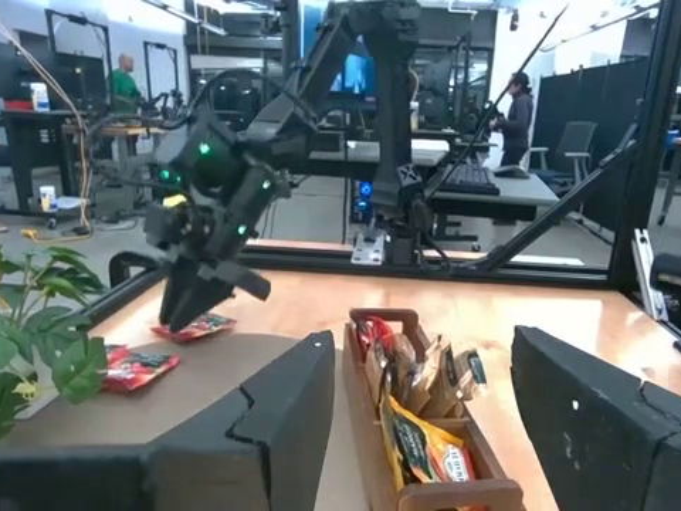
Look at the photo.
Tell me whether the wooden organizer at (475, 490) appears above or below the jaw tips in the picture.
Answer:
below
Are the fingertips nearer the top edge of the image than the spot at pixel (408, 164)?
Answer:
no
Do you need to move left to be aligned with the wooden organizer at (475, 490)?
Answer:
no
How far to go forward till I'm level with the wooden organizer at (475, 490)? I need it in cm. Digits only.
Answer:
10
